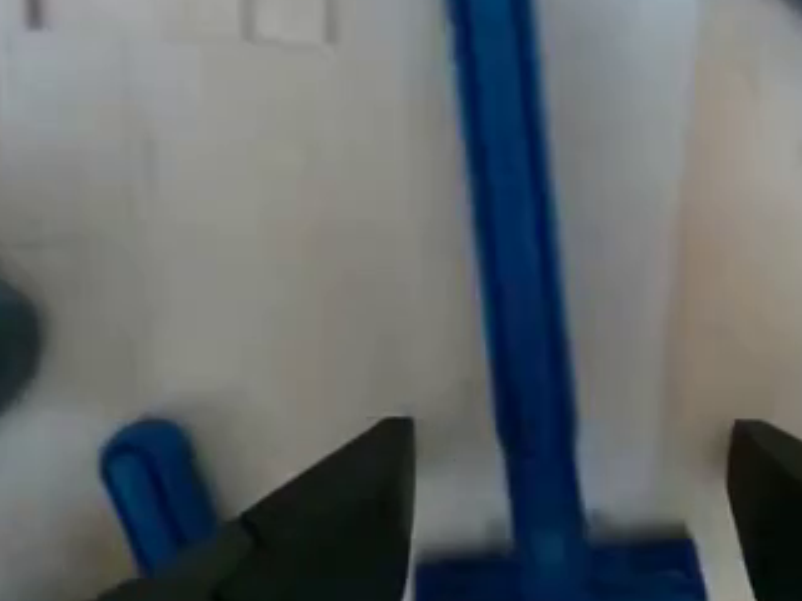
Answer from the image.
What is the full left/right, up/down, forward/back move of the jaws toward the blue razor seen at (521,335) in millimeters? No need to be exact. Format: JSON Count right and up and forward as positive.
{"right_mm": -7, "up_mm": 17, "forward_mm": 1}
